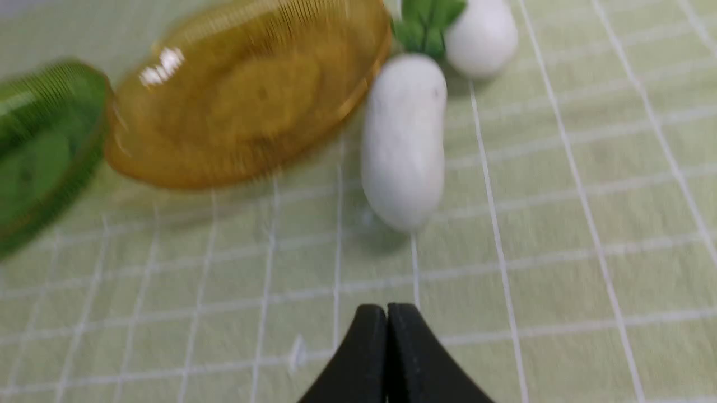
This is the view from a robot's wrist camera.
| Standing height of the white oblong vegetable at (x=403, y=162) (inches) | 2.1 |
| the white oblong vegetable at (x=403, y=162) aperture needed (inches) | 1.8 |
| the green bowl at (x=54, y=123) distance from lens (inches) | 20.3 |
